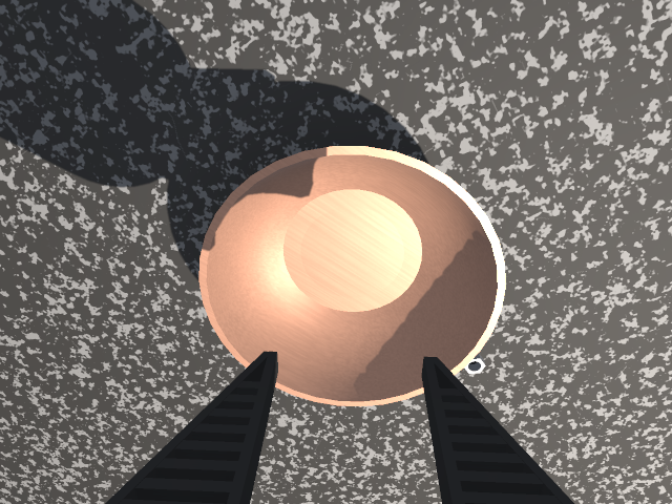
From fingertips to the bowl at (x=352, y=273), what's the distance? Reply in plain English. -> Around 8.1 centimeters to the bowl.
From fingertips to the nut, what's the distance? Reply in plain English. -> Around 12.4 centimeters to the nut.
From fingertips to the surface at (x=659, y=113), what's the distance? Reply in plain English. -> Around 15.5 centimeters to the surface at (x=659, y=113).
